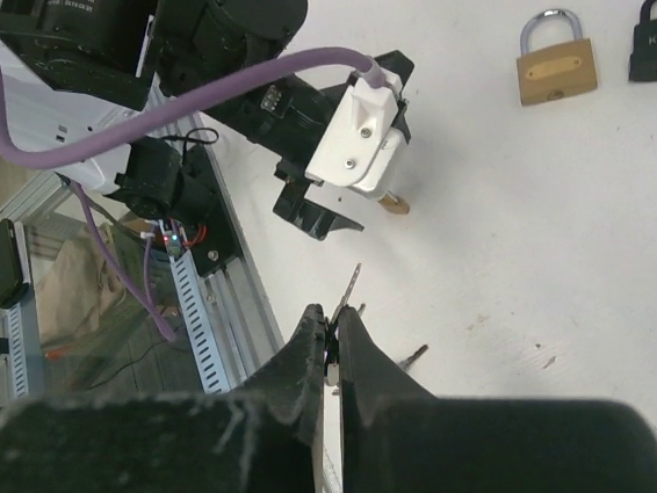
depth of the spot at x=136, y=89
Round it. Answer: 11 inches.
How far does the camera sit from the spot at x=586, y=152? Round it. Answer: 16 inches.
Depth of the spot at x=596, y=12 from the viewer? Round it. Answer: 17 inches.
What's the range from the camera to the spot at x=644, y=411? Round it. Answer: 13 inches.
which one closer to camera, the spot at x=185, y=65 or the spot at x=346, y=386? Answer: The spot at x=346, y=386.
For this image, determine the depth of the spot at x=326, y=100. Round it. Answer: 13 inches.
